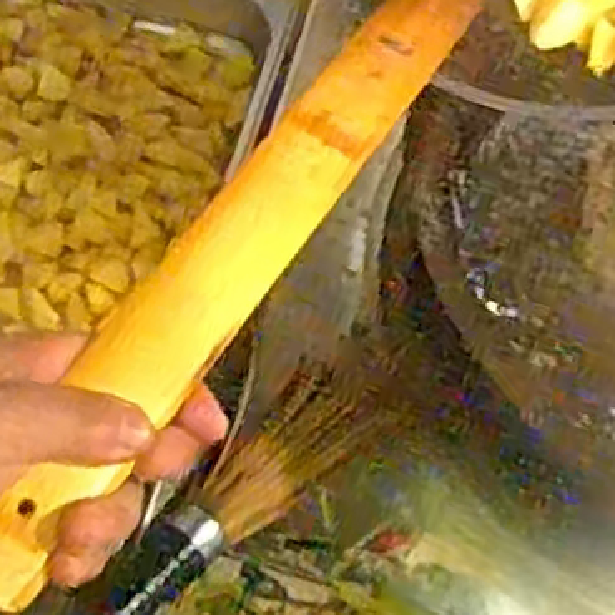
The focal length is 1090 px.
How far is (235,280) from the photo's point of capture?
0.424 metres

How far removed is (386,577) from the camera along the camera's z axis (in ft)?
2.608

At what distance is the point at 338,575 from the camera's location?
0.794 m

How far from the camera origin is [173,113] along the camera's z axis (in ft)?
3.274

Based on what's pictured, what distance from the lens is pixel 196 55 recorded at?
1038mm

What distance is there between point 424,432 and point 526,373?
8.5 centimetres

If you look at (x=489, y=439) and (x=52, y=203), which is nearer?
(x=489, y=439)

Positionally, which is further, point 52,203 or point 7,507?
point 52,203

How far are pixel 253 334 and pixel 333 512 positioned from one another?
0.466 ft

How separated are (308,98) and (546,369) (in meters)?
0.388

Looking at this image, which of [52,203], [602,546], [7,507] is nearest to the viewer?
[7,507]

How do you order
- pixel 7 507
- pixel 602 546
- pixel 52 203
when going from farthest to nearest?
pixel 52 203, pixel 602 546, pixel 7 507

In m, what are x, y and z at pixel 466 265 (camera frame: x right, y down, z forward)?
(0.114, -0.031, 0.796)

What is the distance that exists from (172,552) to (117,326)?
1.125ft

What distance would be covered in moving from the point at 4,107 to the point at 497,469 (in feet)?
1.726

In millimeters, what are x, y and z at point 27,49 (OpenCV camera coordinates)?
(-263, -242, 1003)

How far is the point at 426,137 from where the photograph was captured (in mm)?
783

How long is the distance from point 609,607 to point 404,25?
451mm

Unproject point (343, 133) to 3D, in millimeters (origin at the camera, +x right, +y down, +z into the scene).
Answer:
(15, -75, 472)

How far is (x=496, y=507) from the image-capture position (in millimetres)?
797

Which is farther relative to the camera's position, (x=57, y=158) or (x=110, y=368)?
(x=57, y=158)

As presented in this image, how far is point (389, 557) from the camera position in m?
0.798

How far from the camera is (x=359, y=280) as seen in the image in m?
0.790
